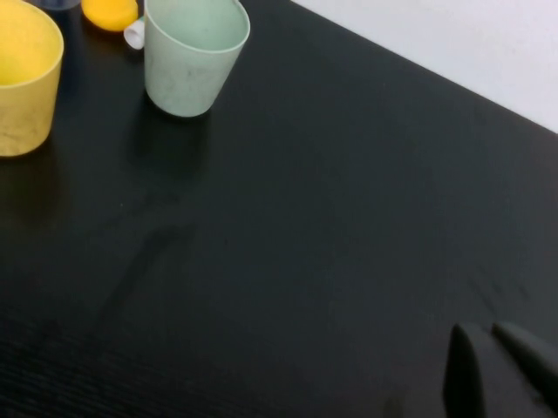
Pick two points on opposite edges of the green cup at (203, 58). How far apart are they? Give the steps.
Actual span ~ 7.4 cm
Opposite edges: (144, 58), (237, 58)
Span in the image = 237 - 144 = 93 px
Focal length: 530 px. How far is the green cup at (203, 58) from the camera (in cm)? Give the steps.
Depth = focal length * actual span / span in the image = 530 * 7.4 / 93 = 42.2 cm
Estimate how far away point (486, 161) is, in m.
0.58
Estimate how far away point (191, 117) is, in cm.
46.5
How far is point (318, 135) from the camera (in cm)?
50.8
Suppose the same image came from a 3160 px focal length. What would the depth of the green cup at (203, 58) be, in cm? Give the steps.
Depth = focal length * actual span / span in the image = 3160 * 7.4 / 93 = 251.4 cm
